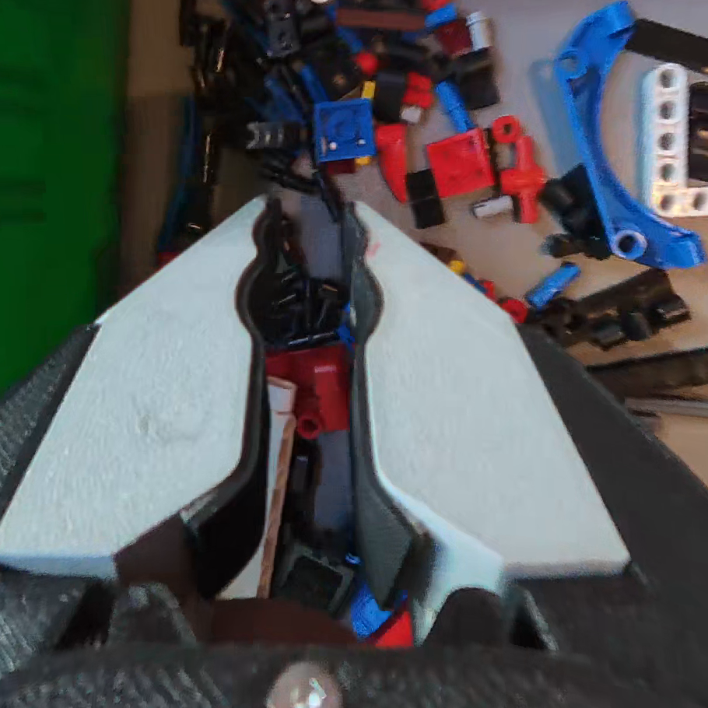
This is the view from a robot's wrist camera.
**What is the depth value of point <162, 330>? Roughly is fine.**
0.09 meters

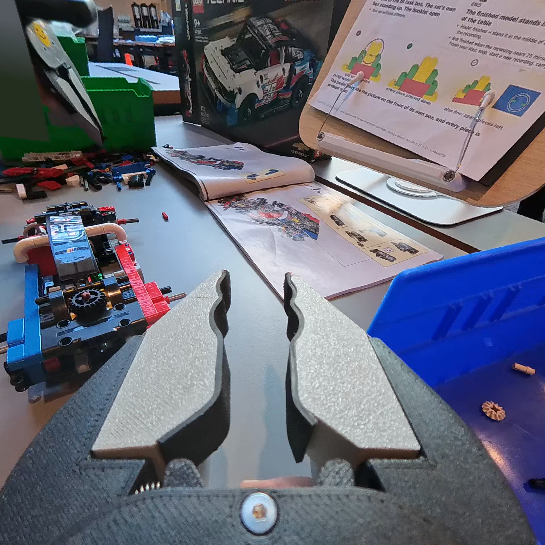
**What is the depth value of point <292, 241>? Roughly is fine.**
0.36 meters

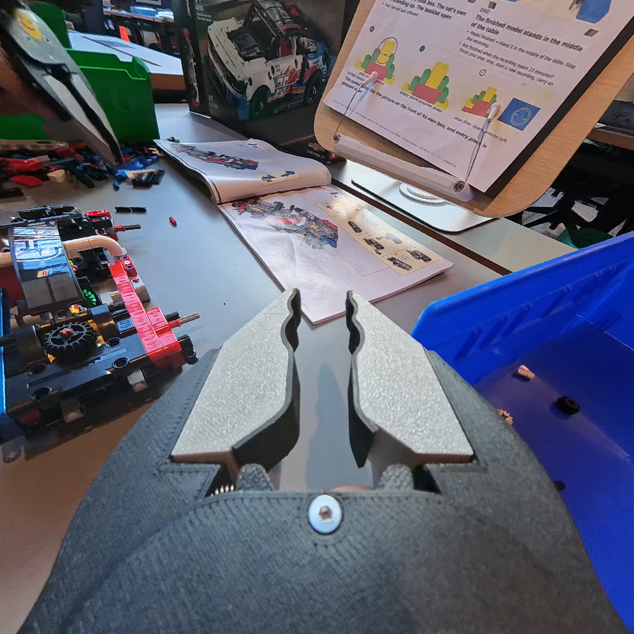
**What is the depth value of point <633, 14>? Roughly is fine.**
0.25 meters

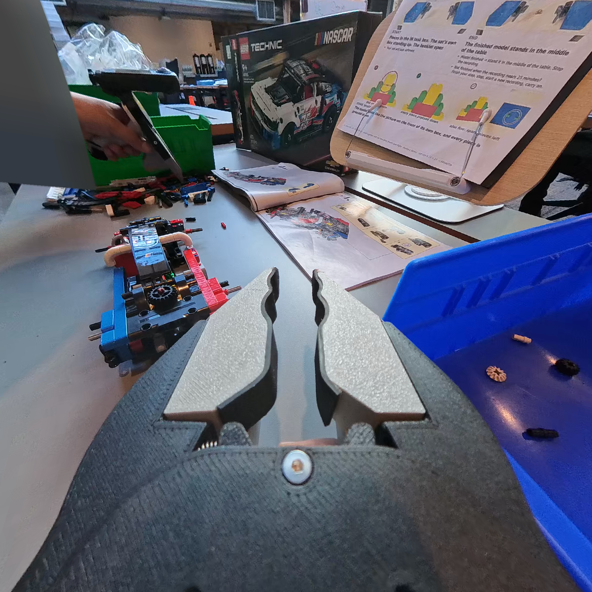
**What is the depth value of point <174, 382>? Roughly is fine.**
0.07 meters

